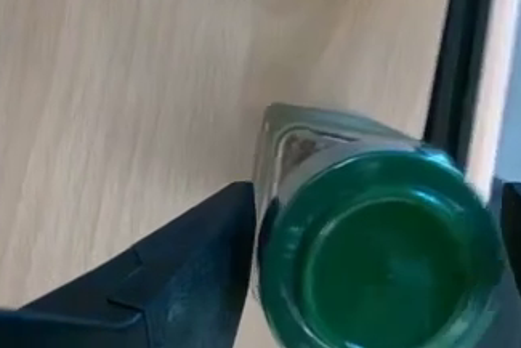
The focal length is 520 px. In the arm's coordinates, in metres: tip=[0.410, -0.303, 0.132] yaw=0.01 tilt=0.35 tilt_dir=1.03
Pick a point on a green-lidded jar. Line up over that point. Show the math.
Green-lidded jar: pixel (374, 268)
Where the gripper would land: (380, 203)
Gap right in the picture ≈ -0.007 m
Gap up in the picture ≈ -0.006 m
Picture right, in the arm's axes = (cos(yaw), sin(yaw)) = (cos(0.01), sin(0.01)) = (1.000, 0.010)
Picture up, in the arm's axes = (-sin(yaw), cos(yaw)) = (-0.010, 1.000)
Move = gap right × picture right + gap up × picture up = -0.007 × (1.000, 0.010) + (-0.006) × (-0.010, 1.000) = (-0.007, -0.006) m
Goal = tip + move = (0.410, -0.303) + (-0.007, -0.006) = (0.403, -0.309) m
Length of the move = √((-0.007)² + (-0.006)²) = 0.009 m
Already lined up (within 0.02 m)? 0.009 < 0.02, so yes
